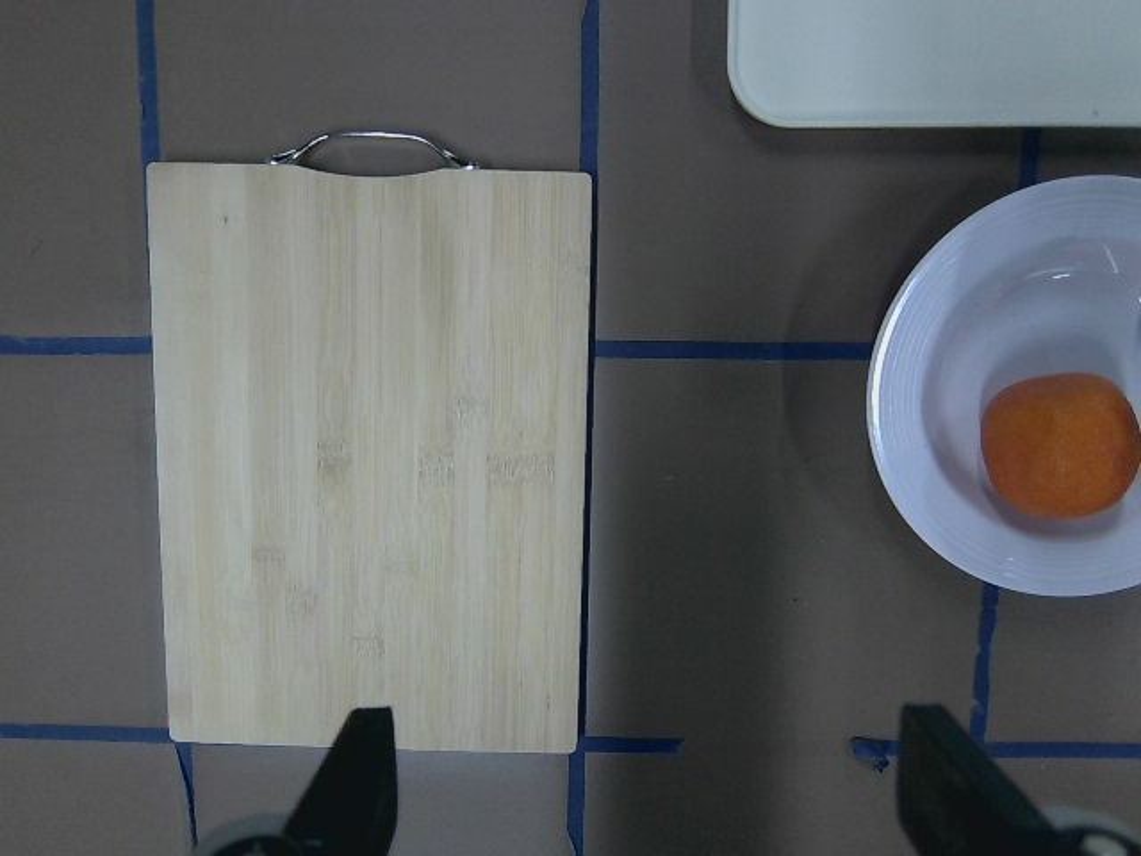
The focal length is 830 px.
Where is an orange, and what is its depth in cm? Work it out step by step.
Position in the image: (1059, 432)
Edges: (1060, 375), (1060, 516)
Span in the image = 516 − 375 = 141 px
Actual span ≈ 7.4 cm
Depth = focal length × actual span ÷ span in the image = 830 × 7.4 ÷ 141 = 43.6 cm
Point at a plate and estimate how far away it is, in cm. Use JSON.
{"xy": [1027, 293], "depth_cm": 45.2}
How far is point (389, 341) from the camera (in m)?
0.460
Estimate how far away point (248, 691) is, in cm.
49.4
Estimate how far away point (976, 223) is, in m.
0.428
